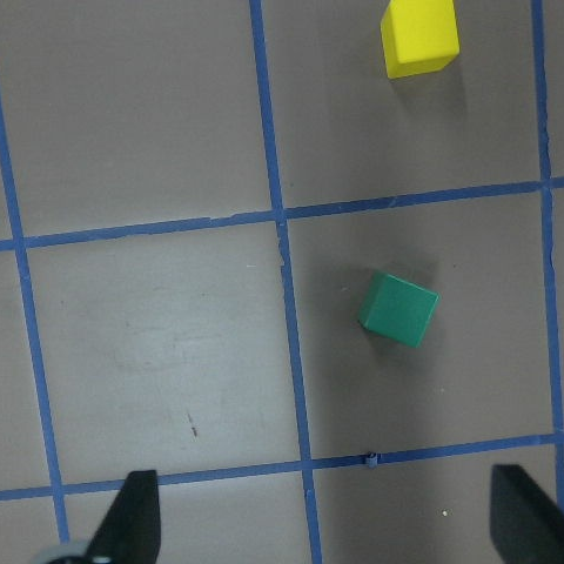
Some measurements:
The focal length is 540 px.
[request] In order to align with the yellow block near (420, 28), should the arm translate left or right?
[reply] Right.
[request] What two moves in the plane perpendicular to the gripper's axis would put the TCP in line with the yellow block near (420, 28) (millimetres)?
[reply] Right 97mm; up 226mm.
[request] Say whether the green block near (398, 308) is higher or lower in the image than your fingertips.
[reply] Higher.
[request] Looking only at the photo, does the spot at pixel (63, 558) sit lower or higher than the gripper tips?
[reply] Lower.
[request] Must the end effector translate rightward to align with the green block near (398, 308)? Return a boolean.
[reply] True
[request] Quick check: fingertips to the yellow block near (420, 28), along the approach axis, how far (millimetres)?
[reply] ~295mm.
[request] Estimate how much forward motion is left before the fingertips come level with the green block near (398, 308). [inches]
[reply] ~11.5in.
